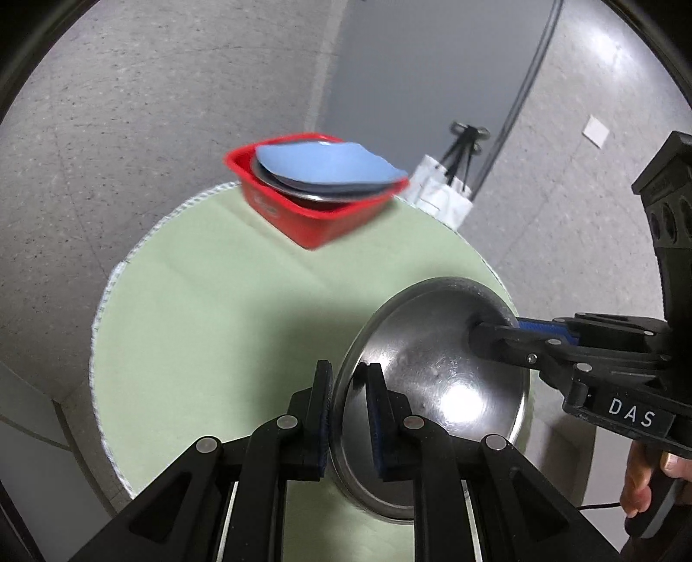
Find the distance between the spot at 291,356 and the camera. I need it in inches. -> 10.8
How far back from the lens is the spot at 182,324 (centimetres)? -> 26.1
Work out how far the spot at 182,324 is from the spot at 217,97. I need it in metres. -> 0.818
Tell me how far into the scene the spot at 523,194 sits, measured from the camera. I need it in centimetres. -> 75.9
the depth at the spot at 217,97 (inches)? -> 24.2
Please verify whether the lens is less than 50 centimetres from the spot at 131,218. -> No
